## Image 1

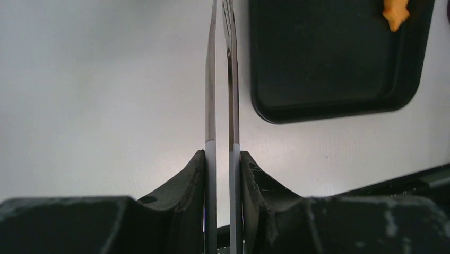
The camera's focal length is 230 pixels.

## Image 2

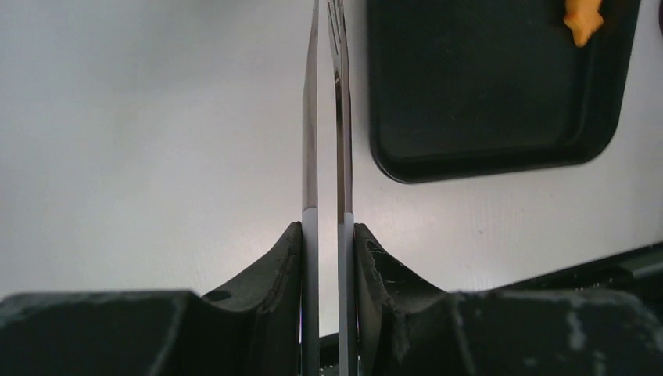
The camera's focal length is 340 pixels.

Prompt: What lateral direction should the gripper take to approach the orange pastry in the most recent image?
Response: Right.

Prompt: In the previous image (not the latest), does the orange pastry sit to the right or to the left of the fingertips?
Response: Right.

